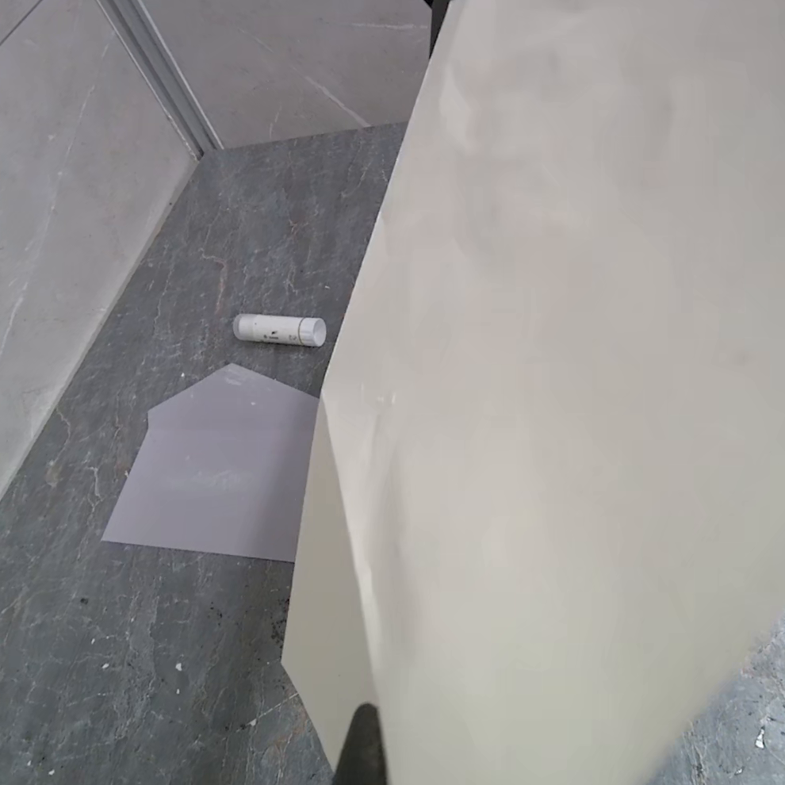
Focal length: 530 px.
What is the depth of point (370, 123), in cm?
74.4
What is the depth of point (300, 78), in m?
0.718
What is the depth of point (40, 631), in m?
0.460
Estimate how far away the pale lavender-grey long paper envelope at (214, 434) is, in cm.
45.0
